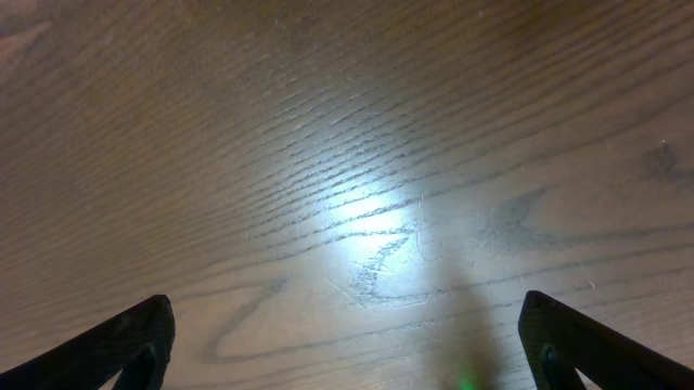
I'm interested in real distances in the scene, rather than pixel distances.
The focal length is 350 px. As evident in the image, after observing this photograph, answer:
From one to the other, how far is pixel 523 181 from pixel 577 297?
0.090 m

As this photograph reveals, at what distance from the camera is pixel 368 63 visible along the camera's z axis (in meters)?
0.163

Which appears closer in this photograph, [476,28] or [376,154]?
[476,28]

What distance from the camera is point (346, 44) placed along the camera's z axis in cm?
16.0

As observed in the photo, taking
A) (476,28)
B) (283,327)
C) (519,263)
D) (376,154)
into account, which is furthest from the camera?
(283,327)

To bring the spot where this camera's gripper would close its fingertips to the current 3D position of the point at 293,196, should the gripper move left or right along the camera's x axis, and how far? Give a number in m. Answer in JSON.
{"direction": "left", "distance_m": 0.028}

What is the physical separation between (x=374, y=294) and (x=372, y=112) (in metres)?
0.117

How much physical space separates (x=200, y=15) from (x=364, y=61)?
0.258ft

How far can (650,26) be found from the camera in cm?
14.6

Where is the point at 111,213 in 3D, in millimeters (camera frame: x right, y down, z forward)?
(-145, 13, 218)

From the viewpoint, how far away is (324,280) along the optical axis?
0.736ft

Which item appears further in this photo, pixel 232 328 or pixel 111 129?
pixel 232 328

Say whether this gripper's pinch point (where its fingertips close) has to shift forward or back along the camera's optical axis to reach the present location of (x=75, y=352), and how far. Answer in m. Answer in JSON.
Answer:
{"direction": "back", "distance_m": 0.029}

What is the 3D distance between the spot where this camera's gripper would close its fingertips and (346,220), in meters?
0.110

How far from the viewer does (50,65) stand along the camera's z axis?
0.179 metres

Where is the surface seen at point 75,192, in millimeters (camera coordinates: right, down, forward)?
(-164, -1, 213)

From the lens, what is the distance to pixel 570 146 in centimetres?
17.1

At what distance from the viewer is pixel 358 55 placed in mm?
162

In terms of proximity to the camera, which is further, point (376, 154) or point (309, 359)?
point (309, 359)

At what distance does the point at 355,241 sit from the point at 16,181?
21.0 cm

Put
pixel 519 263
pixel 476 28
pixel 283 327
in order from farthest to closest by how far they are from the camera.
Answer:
pixel 283 327
pixel 519 263
pixel 476 28

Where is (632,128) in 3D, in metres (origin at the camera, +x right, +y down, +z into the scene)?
(0.136, -0.031, 0.164)

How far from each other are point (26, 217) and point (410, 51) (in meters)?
0.258

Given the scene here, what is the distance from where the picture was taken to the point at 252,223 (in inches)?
8.28

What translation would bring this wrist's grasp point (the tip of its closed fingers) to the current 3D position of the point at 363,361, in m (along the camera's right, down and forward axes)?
(0.015, 0.088, 0.161)

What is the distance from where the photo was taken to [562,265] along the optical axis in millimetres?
203

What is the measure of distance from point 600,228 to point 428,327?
11.8 cm
